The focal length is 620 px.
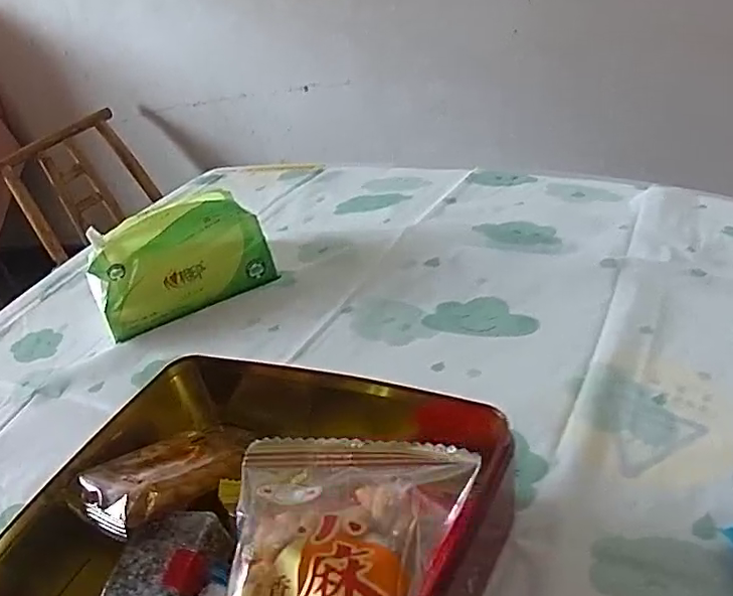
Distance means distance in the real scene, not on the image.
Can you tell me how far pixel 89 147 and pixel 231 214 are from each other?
4.903ft

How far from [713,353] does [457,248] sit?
0.674ft

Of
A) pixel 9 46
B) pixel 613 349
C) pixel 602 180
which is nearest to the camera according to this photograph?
pixel 613 349

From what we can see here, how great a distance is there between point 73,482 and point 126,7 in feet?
5.506

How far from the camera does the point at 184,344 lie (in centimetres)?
41.7

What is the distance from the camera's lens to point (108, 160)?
173.8 cm

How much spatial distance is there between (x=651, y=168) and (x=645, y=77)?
0.601ft

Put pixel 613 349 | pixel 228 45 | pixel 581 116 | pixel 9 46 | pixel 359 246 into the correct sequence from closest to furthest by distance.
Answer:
pixel 613 349
pixel 359 246
pixel 581 116
pixel 228 45
pixel 9 46

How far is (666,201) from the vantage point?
489mm

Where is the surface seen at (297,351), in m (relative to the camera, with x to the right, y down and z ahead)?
(-0.043, 0.033, 0.378)

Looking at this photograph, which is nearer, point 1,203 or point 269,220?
point 269,220

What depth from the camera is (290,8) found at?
4.377ft

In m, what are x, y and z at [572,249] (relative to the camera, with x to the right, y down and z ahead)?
(0.149, -0.041, 0.434)

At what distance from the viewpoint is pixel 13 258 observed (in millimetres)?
2238

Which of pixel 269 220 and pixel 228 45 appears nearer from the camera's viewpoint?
pixel 269 220

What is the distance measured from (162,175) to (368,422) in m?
1.744

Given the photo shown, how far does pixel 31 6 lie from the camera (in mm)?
1683

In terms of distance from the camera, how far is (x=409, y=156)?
1.389 meters

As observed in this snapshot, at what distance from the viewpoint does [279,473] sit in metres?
0.144

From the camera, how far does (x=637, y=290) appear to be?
0.374 m

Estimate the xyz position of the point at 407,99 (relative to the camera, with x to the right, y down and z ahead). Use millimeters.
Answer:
(95, -444, 1321)

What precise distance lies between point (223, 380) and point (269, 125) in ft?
4.423

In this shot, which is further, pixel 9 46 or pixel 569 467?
pixel 9 46
